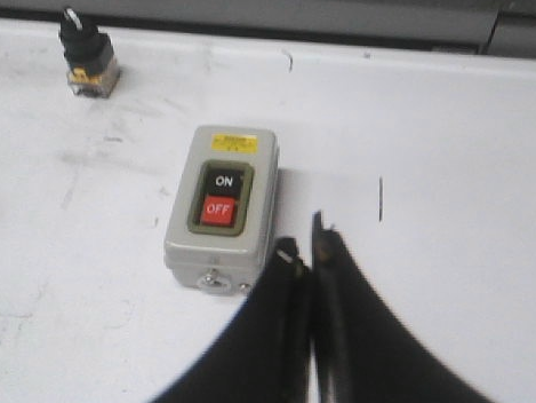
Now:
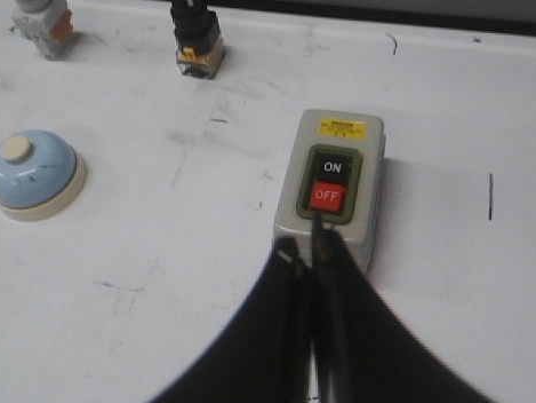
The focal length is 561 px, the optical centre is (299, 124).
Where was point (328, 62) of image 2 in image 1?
[225, 81]
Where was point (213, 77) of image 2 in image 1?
[107, 97]
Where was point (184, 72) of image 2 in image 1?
[77, 93]
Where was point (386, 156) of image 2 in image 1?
[281, 166]
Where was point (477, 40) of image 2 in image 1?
[366, 56]
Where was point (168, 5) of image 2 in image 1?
[58, 28]
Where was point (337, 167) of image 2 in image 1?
[229, 181]
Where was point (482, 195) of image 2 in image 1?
[369, 201]
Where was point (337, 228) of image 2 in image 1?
[228, 238]
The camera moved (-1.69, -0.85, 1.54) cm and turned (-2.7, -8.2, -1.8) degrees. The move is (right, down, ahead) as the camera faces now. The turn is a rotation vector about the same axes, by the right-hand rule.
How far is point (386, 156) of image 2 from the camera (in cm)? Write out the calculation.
In image 1: (281, 166)
Lens distortion: small
Without the rotation = (281, 166) rotated by (2.7, 8.2, 1.8) degrees = (361, 140)
Shift in x = 361 − 386 = -25 px
Pixels from centre = 361 − 299 = 62 px
Depth = (focal length × move right − pixels from centre × move ahead) ÷ shift = (561 × (-1.69) − 62 × 1.54) ÷ (-25) = (-948.09 − 95.48) ÷ (-25) = -1043.57 ÷ (-25) = 41.7 cm
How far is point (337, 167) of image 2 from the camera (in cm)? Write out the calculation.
In image 1: (229, 181)
Lens distortion: small
Without the rotation = (229, 181) rotated by (2.7, 8.2, 1.8) degrees = (308, 153)
Shift in x = 308 − 337 = -29 px
Pixels from centre = 308 − 299 = 9 px
Depth = (focal length × move right − pixels from centre × move ahead) ÷ shift = (561 × (-1.69) − 9 × 1.54) ÷ (-29) = (-948.09 − 13.86) ÷ (-29) = -961.95 ÷ (-29) = 33.2 cm
